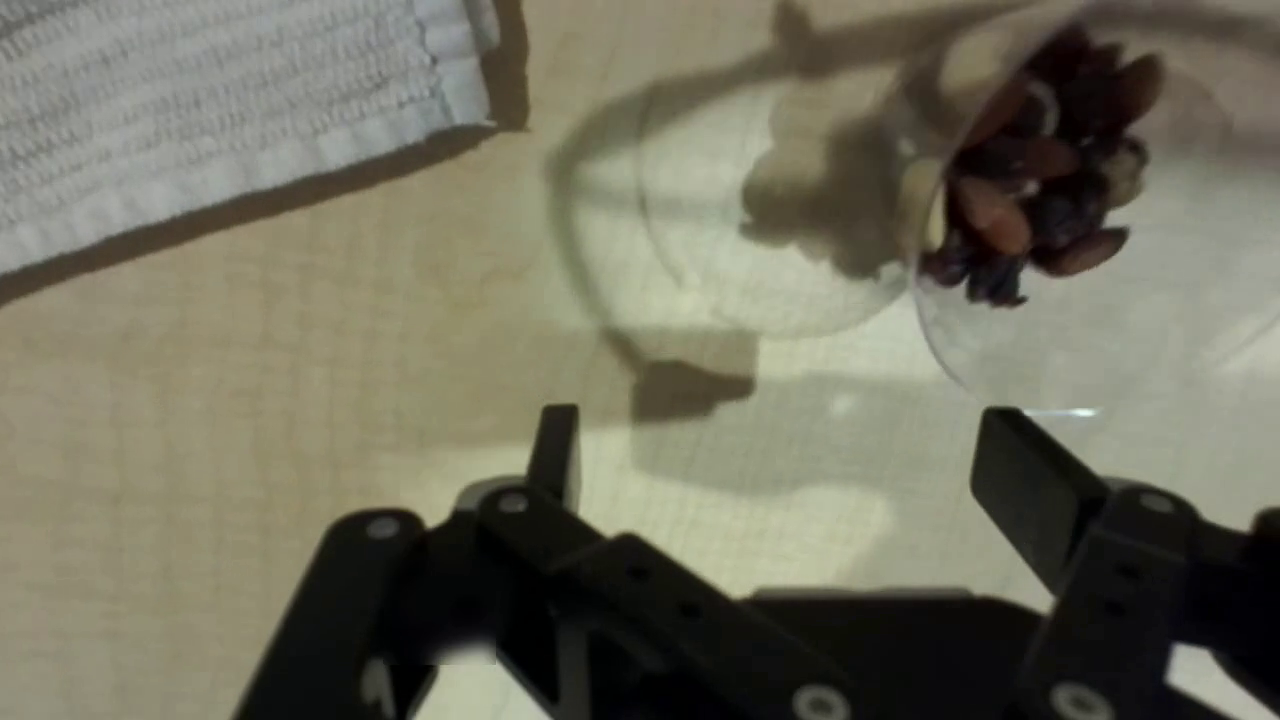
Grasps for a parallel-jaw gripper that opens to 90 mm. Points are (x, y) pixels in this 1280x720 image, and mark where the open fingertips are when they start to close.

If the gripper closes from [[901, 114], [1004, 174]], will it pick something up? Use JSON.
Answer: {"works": true}

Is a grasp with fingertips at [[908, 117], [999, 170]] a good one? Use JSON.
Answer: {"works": true}

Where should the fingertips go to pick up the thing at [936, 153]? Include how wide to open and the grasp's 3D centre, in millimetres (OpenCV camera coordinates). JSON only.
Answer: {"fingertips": [[847, 112], [1036, 205]], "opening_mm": 49, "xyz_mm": [67, -45, 165]}

